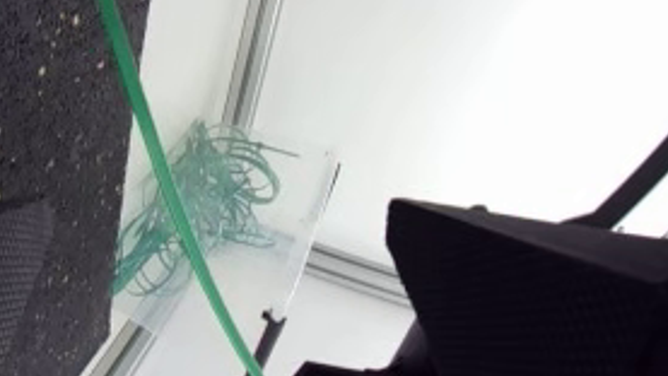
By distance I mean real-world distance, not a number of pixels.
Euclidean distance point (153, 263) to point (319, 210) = 172 mm
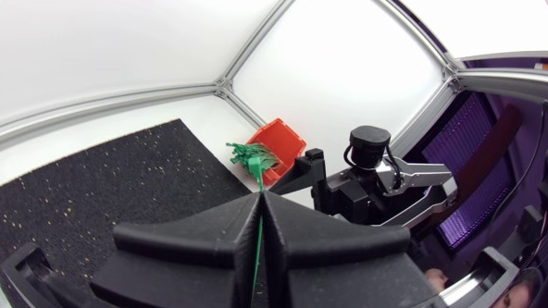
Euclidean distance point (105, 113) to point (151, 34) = 218 mm
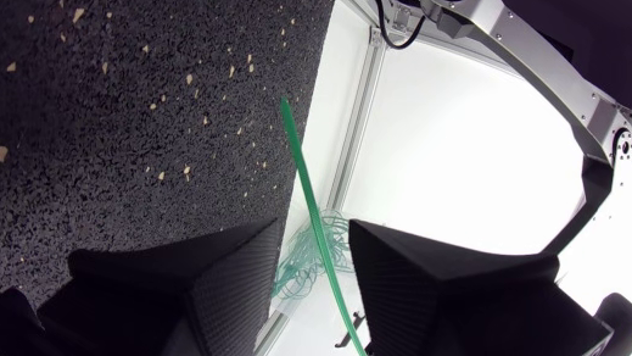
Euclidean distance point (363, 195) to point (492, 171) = 373 mm
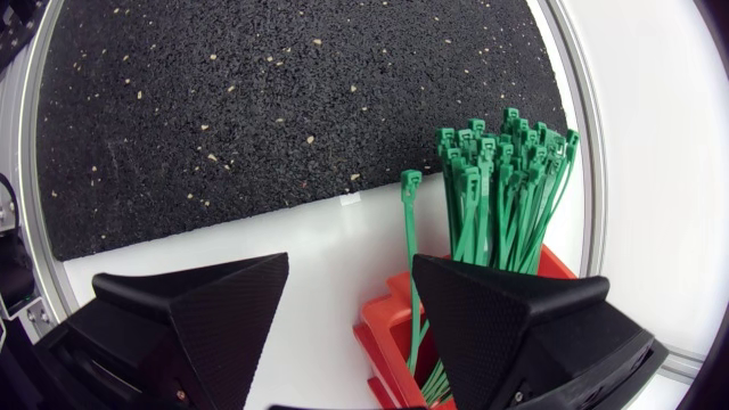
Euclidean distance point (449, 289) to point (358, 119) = 126 mm
